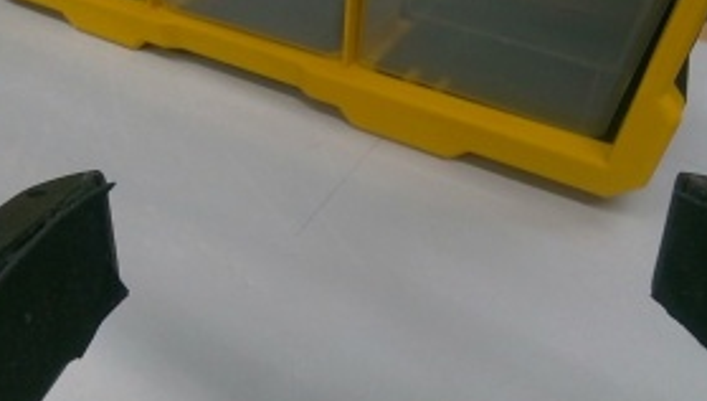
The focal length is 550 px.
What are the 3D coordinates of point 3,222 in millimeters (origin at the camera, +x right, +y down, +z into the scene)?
(-45, 3, 70)

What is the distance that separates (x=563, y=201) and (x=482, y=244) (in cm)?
4.7

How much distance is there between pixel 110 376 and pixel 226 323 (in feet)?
0.123

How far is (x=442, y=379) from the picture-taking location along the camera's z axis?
0.565ft

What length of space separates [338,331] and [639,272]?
4.56 inches

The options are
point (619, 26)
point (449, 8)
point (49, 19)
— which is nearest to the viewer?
point (619, 26)

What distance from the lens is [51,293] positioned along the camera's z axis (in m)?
0.071

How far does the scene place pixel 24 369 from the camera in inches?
2.62

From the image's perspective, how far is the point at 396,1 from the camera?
23.0 cm

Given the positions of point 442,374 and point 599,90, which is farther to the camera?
point 599,90

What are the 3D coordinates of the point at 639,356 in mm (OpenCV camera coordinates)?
(93, 50, 183)

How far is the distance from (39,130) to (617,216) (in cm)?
25.7

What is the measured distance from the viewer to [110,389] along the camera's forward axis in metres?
0.162

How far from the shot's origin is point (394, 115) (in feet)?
0.818

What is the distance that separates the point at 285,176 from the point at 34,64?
0.546ft

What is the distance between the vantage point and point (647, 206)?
236 mm

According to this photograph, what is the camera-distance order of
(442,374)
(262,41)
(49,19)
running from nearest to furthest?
(442,374), (262,41), (49,19)

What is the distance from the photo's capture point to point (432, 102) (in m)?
0.241

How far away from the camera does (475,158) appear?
0.253 metres

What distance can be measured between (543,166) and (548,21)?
0.058 meters

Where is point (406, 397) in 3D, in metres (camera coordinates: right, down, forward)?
(0.016, 0.058, 0.167)

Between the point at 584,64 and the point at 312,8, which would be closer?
the point at 584,64

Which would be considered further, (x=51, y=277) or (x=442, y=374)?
(x=442, y=374)
